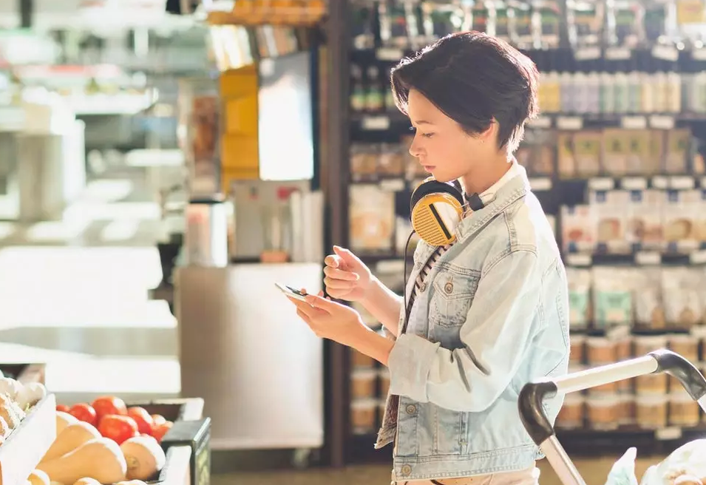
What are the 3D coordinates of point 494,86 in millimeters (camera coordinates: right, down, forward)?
(243, -268, 2193)

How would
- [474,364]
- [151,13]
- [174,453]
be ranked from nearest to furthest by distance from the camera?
[474,364] < [174,453] < [151,13]

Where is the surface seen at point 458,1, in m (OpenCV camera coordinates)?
(0.47, -1.07, 5.65)

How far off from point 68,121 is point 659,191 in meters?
12.1

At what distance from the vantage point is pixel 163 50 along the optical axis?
3075 cm

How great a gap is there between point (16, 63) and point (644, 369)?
2562cm

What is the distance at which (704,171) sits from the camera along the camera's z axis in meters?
5.86

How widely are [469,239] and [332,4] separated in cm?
348

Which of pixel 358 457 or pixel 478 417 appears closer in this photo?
pixel 478 417

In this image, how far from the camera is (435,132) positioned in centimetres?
223

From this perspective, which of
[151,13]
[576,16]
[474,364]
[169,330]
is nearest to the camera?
[474,364]

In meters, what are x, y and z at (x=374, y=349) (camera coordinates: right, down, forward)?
(0.04, 0.19, 2.30)

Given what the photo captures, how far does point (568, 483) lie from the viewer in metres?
2.04

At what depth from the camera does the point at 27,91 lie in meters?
19.9

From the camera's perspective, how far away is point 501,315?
86.3 inches

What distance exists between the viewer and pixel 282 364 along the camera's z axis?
570 cm

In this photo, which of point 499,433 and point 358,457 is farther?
point 358,457

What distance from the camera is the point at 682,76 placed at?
5816 millimetres

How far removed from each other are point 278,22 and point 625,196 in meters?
1.76

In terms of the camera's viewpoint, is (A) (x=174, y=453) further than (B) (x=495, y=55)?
Yes

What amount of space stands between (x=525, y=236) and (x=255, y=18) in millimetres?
3644

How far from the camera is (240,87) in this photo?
580cm

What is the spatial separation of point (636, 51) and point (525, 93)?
3.87 meters
